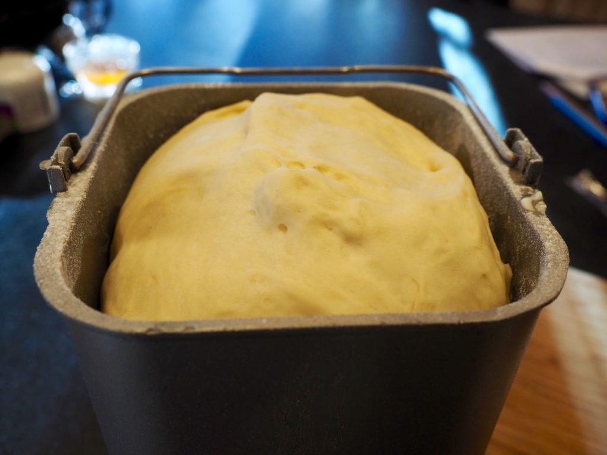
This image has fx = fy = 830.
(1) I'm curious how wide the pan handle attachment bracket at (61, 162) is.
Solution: ~0.5 inches
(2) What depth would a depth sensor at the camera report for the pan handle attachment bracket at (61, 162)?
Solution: ~13.0 inches
